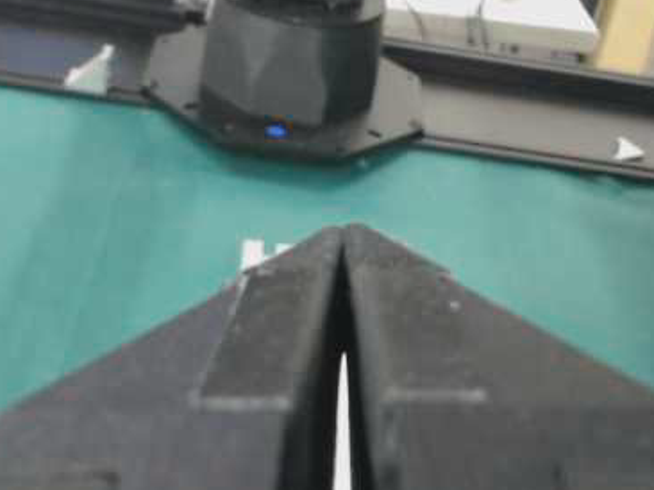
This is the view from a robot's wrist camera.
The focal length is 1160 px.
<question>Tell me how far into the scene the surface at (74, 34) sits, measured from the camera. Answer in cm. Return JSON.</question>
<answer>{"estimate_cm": 71.2}</answer>
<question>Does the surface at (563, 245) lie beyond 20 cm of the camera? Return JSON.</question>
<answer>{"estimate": true}</answer>
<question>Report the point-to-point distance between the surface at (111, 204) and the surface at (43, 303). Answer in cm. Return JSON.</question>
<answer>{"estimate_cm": 8.3}</answer>
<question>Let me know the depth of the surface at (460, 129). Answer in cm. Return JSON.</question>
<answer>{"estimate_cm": 68.1}</answer>
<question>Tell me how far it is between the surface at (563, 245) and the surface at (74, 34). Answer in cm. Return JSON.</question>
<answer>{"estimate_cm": 32.7}</answer>
